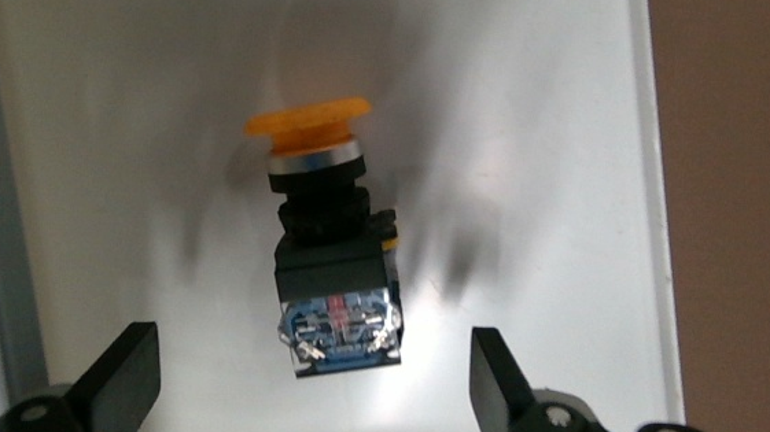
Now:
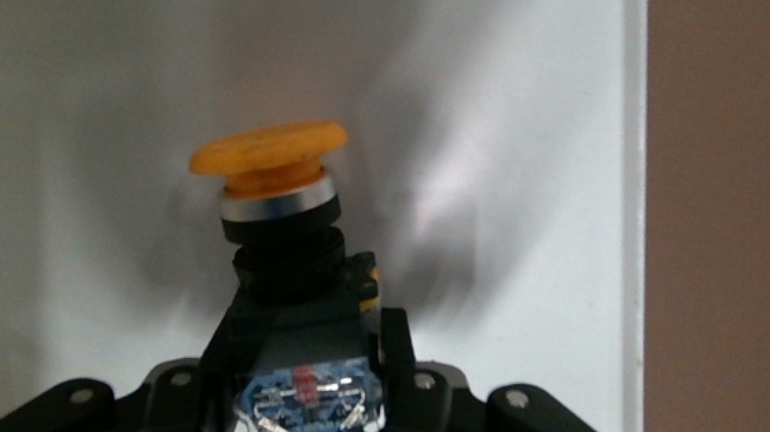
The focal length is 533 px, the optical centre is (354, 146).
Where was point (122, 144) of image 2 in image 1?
[205, 116]
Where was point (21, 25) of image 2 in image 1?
[120, 24]
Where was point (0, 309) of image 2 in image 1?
[113, 260]
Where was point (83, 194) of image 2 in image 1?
[175, 159]
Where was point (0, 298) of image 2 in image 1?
[112, 251]
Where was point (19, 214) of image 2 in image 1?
[125, 180]
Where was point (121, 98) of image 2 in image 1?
[202, 77]
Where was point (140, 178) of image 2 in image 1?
[221, 143]
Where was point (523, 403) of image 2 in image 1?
on the gripper
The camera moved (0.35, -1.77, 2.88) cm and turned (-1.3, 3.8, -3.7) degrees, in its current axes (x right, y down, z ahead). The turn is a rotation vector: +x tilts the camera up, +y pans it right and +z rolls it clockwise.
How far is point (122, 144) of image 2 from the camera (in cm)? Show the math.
In image 1: (205, 116)
Lens distortion: small
Corrected for the turn = (205, 116) rotated by (1.3, -3.8, 3.7) degrees = (169, 92)
Shift in y = 92 − 144 = -52 px
Pixels from centre = 92 − 146 = -54 px
Depth = (focal length × move down − pixels from centre × move ahead) / shift = (533 × (-1.77) − (-54) × 2.88) / (-52) = (-943.41 − (-155.52)) / (-52) = -787.89 / (-52) = 15.2 cm
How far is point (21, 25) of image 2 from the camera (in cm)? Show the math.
In image 1: (120, 24)
Lens distortion: small
Corrected for the turn = (120, 24) rotated by (1.3, -3.8, 3.7) degrees = (84, -10)
Shift in x = 84 − 21 = 63 px
Pixels from centre = 84 − 354 = -270 px
Depth = (focal length × move right − pixels from centre × move ahead) / shift = (533 × 0.35 − (-270) × 2.88) / 63 = (186.55 − (-777.6)) / 63 = 964.15 / 63 = 15.3 cm
